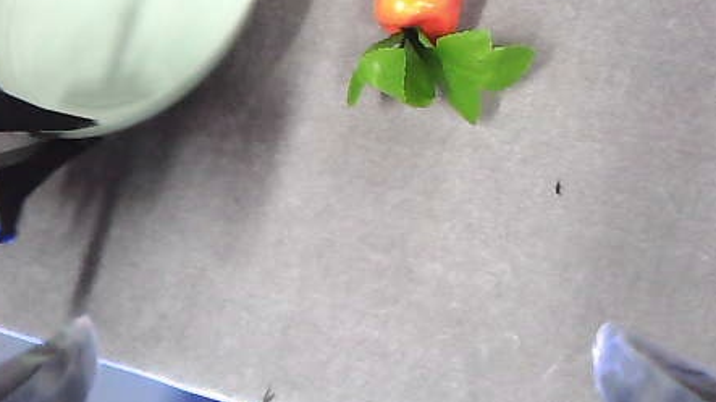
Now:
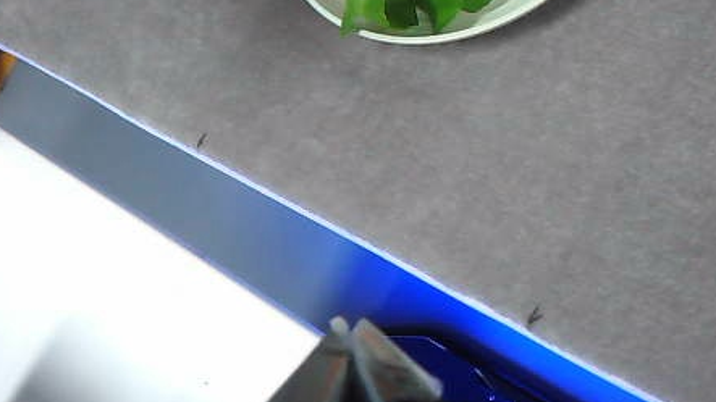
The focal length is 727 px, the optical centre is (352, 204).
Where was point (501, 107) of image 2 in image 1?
[207, 198]
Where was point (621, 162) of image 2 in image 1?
[317, 230]
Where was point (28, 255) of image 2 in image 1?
out of view
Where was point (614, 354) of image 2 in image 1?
out of view
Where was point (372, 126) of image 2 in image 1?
[91, 240]
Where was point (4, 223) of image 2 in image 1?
out of view
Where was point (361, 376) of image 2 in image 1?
on the gripper
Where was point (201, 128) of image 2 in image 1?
out of view
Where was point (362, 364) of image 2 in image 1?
on the gripper
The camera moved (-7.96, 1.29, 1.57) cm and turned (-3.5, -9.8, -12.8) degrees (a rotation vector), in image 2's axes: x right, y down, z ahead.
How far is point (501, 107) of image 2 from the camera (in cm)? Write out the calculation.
In image 1: (207, 198)
Lens distortion: small
Corrected for the turn = (207, 198) rotated by (3.5, 9.8, 12.8) degrees = (342, 136)
Disparity in x = 342 − 501 = -159 px
Pixels from centre = 342 − 352 = -10 px
Depth = (focal length × move right − pixels from centre × move ahead) / disparity = (727 × (-7.96) − (-10) × 1.57) / (-159) = (-5786.92 − (-15.7)) / (-159) = -5771.22 / (-159) = 36.3 cm
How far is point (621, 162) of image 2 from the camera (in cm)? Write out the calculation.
In image 1: (317, 230)
Lens distortion: small
Corrected for the turn = (317, 230) rotated by (3.5, 9.8, 12.8) degrees = (441, 191)
Disparity in x = 441 − 621 = -180 px
Pixels from centre = 441 − 352 = 89 px
Depth = (focal length × move right − pixels from centre × move ahead) / disparity = (727 × (-7.96) − 89 × 1.57) / (-180) = (-5786.92 − 139.73) / (-180) = -5926.65 / (-180) = 32.9 cm
